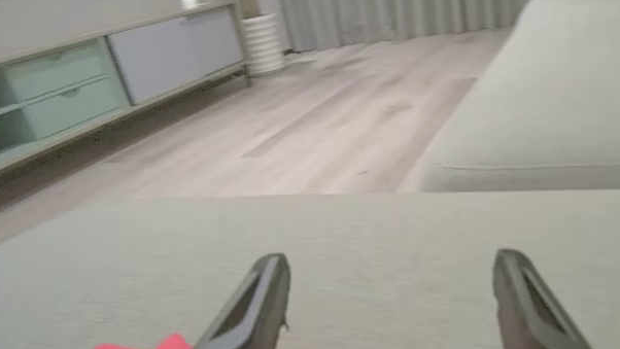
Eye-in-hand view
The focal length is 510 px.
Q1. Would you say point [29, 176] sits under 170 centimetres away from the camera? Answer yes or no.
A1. no

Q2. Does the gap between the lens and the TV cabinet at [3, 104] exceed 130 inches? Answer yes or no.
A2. no

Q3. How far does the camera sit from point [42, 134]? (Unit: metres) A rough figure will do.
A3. 2.16

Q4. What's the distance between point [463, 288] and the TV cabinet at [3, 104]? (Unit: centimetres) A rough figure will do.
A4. 220

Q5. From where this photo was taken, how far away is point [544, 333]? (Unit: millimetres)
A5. 77

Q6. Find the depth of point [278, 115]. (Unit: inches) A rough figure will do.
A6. 96

